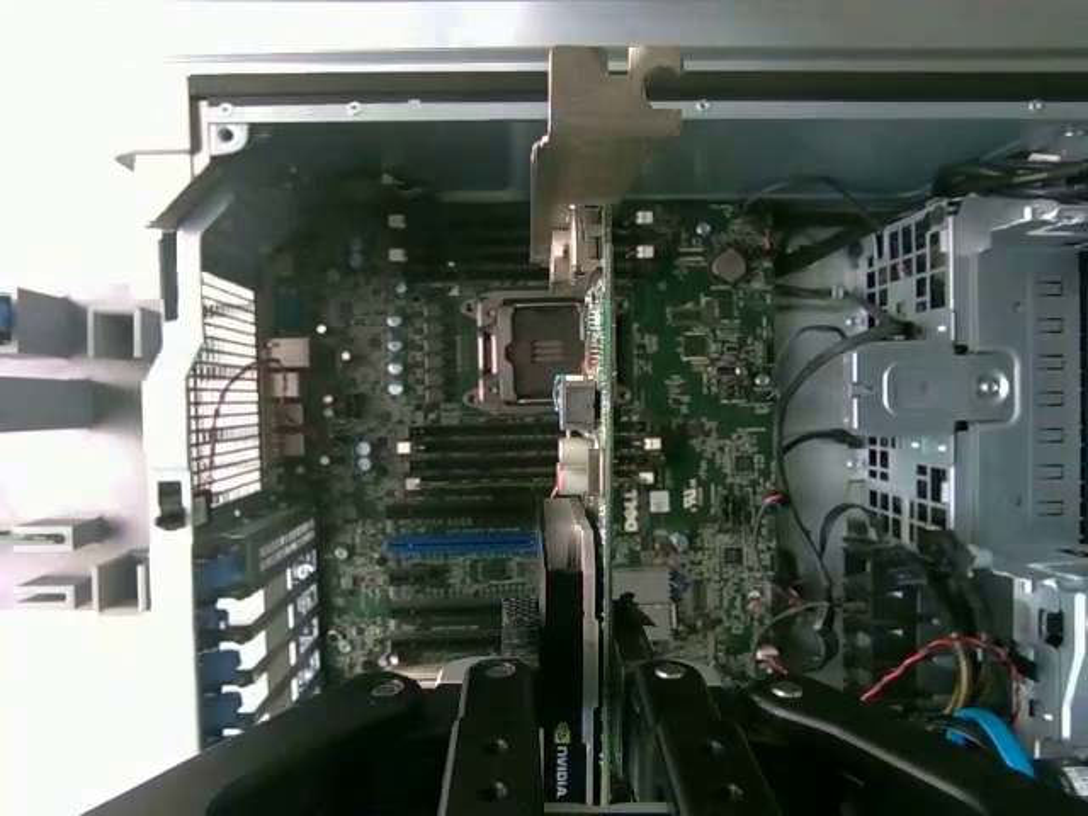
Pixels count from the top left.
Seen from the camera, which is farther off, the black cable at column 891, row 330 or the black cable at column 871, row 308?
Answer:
The black cable at column 871, row 308.
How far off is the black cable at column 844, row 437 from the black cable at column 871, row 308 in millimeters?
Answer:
83 mm.
